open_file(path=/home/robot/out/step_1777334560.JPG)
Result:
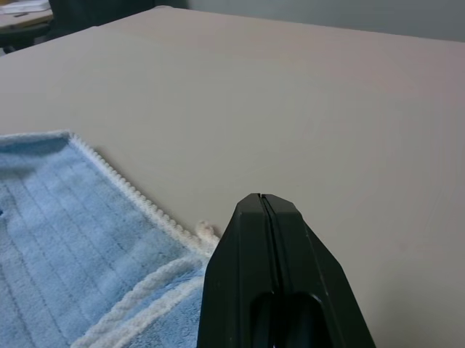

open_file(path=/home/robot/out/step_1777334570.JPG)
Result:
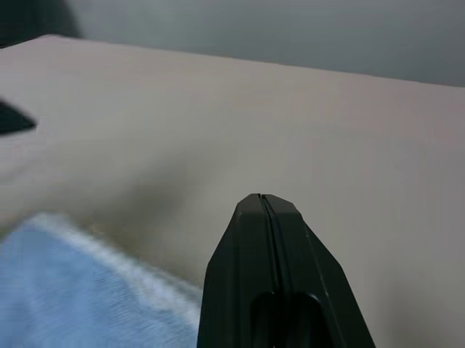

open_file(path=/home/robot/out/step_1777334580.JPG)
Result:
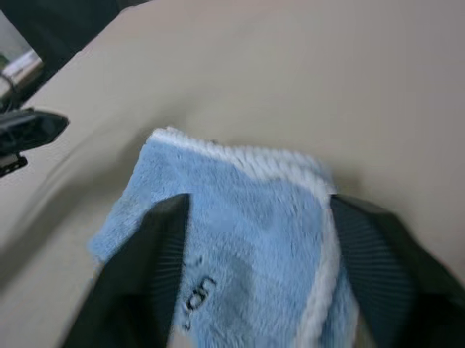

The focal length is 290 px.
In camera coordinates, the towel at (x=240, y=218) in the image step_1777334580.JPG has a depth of 16 centimetres.
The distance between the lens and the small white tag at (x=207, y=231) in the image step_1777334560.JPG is 17 centimetres.
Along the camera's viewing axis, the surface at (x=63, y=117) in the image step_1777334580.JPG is 24 centimetres out.
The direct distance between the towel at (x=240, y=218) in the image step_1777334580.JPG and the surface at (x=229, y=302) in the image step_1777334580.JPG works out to 4 centimetres.
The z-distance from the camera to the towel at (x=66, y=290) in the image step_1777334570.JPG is 18 centimetres.
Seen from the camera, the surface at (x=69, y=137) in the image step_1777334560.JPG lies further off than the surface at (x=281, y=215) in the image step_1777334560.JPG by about 20 centimetres.
